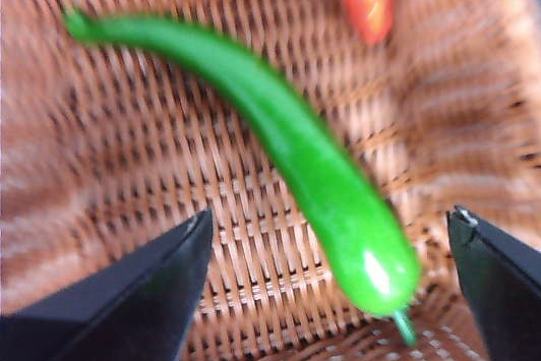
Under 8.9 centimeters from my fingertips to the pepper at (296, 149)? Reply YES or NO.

YES

